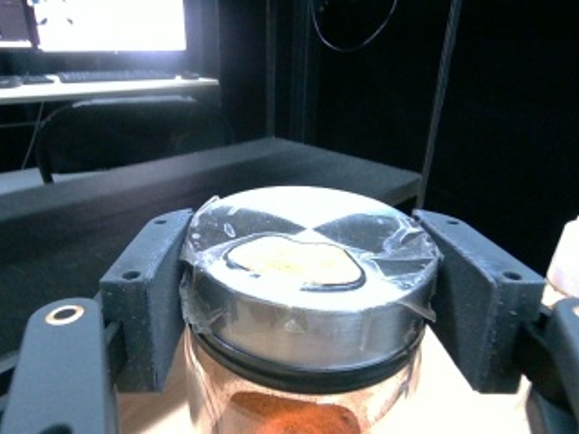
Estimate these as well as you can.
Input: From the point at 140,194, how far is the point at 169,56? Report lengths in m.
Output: 2.12 meters
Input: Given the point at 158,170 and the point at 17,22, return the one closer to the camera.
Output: The point at 158,170
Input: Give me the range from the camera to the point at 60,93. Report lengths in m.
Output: 1.35 meters
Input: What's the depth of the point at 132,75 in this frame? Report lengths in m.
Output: 1.73 meters
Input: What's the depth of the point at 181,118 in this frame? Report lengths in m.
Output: 0.84 meters
